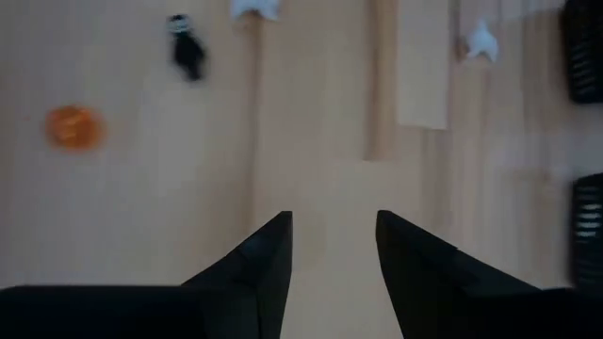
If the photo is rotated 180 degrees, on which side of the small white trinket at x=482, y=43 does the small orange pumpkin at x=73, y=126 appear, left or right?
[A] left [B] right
B
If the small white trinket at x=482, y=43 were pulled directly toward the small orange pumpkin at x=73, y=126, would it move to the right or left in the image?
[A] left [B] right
A
